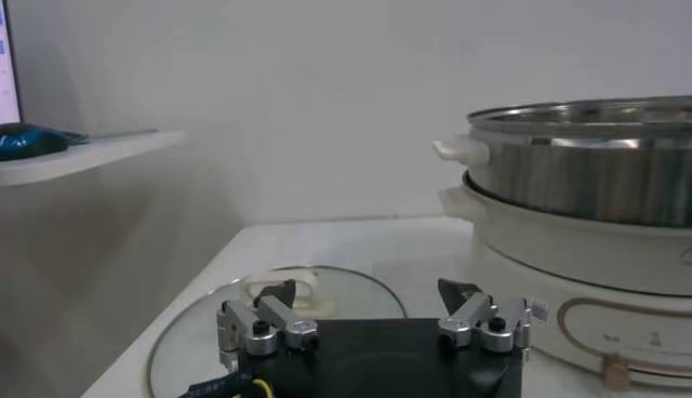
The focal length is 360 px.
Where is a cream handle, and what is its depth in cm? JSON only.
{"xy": [465, 149], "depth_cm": 34.7}
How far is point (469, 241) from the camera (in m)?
0.598
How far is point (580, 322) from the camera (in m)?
0.296
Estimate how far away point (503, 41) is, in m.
0.627
